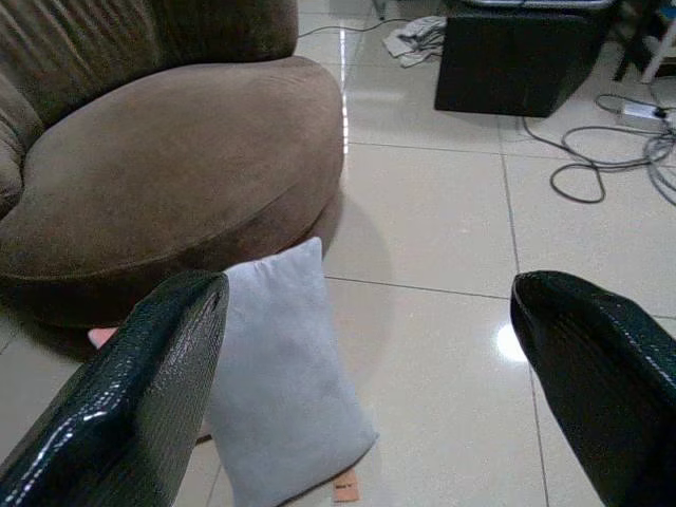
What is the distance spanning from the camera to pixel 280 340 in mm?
594

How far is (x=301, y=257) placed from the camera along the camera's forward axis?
0.632m

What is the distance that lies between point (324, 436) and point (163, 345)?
63.3 cm

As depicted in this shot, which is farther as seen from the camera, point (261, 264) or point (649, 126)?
point (649, 126)

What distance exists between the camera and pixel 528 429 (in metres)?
0.767

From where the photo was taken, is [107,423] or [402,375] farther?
[402,375]

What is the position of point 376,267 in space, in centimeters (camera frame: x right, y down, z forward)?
(9.6, 4.4, 101.5)

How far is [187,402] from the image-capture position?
0.253 feet

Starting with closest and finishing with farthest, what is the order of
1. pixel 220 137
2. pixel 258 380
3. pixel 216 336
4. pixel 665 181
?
1. pixel 216 336
2. pixel 258 380
3. pixel 220 137
4. pixel 665 181

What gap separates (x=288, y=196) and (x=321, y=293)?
199 millimetres

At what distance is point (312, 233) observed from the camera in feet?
2.901

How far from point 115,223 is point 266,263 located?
0.230 meters

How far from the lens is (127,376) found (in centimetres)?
6.1

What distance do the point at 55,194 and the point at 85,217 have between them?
8.2cm

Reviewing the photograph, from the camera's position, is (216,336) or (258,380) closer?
(216,336)

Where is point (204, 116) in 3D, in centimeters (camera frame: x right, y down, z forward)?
(-23.4, -23.5, 76.5)

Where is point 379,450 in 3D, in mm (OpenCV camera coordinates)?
(78, 355, 756)

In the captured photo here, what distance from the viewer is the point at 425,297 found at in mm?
956

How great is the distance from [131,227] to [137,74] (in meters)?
0.491

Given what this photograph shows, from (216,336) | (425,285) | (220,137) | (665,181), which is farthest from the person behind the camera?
(665,181)

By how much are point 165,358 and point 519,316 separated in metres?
0.078

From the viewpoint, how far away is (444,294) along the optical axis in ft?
3.144

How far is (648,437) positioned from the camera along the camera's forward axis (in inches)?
2.49
